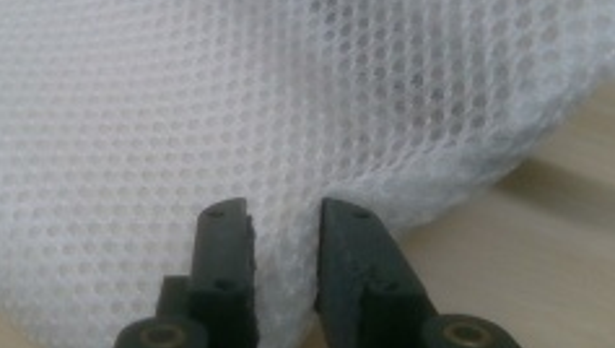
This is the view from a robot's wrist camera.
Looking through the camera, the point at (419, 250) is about fourteen centimetres away.
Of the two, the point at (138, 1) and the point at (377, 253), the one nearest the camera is the point at (377, 253).
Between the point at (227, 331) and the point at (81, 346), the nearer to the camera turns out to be the point at (227, 331).
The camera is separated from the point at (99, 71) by fourteen centimetres.
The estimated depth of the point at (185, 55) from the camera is fourteen centimetres.
